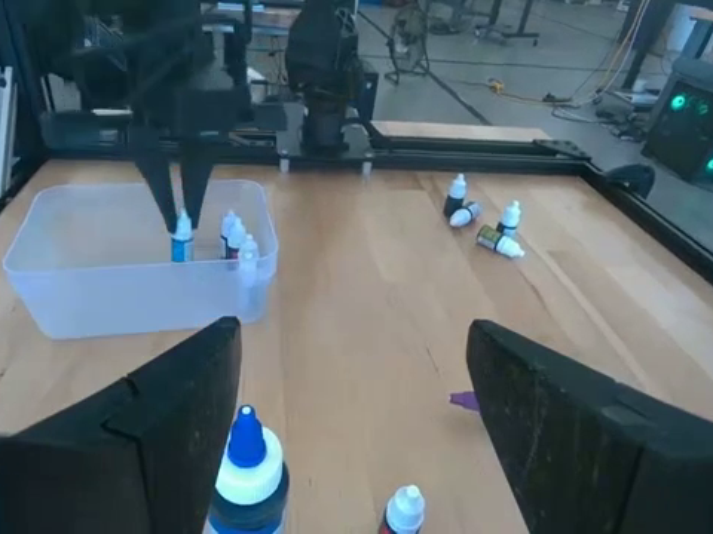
<question>Does the end effector need a leftward or rightward shift to align with the bottle @ <410, 499>?</question>
<answer>right</answer>
<question>How far must the end effector move forward until its tips are level with the bottle @ <410, 499>? Round it.</question>
<answer>8 centimeters</answer>
<question>Where does the bottle @ <410, 499> lie vertically with respect to the gripper's line of approach, according to the wrist camera? Round it.</question>
<answer>13 centimeters down</answer>
